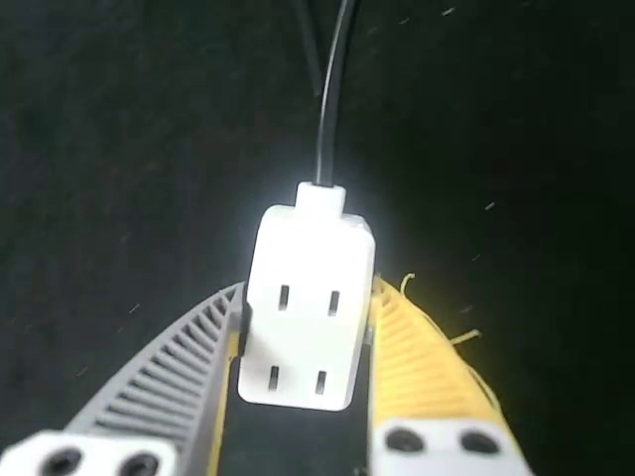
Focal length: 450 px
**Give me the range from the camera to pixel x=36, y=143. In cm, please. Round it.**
about 18 centimeters

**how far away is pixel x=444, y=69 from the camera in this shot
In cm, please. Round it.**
about 17 centimeters

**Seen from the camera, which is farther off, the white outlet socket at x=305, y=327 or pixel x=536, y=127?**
pixel x=536, y=127

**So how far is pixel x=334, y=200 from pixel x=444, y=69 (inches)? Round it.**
about 3 inches

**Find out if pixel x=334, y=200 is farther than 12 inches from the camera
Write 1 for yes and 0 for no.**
0

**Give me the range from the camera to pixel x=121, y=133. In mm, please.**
about 178 millimeters

